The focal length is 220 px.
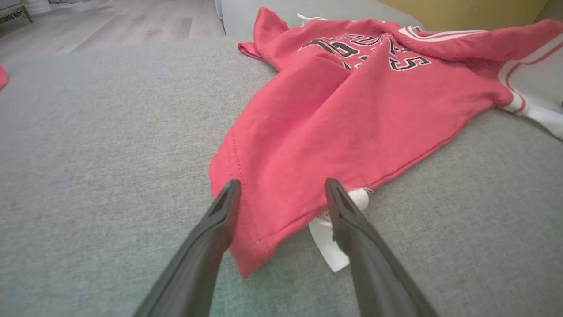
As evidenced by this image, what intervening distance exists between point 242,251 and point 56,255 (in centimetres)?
9.3

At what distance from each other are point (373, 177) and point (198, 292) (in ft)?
0.368

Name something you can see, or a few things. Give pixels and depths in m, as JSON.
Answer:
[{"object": "red hem", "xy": [273, 220], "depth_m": 0.105}, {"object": "white tag", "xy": [330, 247], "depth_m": 0.109}]

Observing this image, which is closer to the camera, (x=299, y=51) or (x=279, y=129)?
(x=279, y=129)

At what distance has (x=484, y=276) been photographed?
107 millimetres

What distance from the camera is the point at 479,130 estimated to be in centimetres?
17.7

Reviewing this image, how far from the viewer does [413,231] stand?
11.9 centimetres

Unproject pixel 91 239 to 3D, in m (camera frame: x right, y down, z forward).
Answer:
(-0.097, 0.041, 0.105)

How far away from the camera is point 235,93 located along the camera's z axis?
19.4cm

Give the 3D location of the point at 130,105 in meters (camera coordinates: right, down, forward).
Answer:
(-0.126, -0.045, 0.180)

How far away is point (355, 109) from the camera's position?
15.5cm

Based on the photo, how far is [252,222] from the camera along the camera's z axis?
0.104 metres

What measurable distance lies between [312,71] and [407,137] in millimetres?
86

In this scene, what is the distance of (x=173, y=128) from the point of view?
0.160 meters

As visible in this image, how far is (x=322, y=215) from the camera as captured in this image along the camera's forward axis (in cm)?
11.5

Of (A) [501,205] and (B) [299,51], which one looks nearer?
(A) [501,205]

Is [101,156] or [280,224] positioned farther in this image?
[101,156]

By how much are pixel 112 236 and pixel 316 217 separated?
10.7 cm
